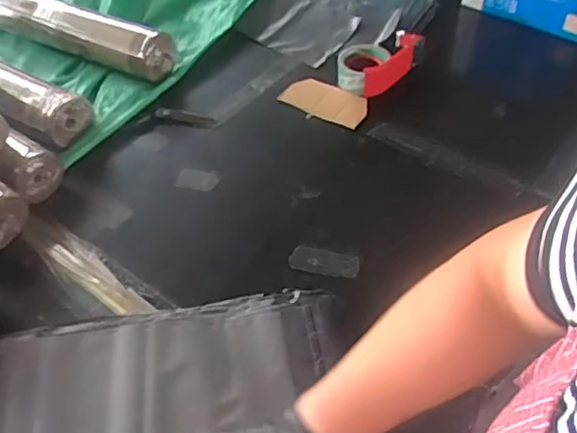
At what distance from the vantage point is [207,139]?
104.3 centimetres

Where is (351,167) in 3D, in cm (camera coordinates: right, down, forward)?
(10.1, -7.9, 96.6)

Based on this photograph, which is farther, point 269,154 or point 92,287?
point 269,154

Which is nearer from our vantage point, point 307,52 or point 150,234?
point 150,234

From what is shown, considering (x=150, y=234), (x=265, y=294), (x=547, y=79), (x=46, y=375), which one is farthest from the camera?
(x=547, y=79)

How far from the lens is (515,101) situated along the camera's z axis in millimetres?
1100

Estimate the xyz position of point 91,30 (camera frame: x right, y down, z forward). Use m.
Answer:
(-0.383, -0.363, 1.163)

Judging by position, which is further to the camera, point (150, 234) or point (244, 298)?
point (150, 234)

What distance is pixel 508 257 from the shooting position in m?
0.46

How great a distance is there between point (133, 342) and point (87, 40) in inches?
26.79

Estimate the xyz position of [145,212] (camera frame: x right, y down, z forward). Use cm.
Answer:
(-22.1, -0.6, 92.8)

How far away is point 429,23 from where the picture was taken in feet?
3.95

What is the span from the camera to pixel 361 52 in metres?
1.11

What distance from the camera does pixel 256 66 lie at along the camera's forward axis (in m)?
1.16

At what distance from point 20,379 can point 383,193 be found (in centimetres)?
56.4

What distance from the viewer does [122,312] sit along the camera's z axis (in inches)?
30.76

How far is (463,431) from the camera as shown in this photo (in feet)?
2.19

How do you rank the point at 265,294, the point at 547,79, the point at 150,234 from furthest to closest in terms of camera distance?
the point at 547,79 → the point at 150,234 → the point at 265,294

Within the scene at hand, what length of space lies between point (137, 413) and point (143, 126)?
0.53 meters

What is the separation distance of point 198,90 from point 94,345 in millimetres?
538

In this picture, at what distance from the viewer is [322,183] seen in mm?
941

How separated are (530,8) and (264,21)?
51.1 centimetres

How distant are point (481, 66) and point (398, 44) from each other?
188 millimetres
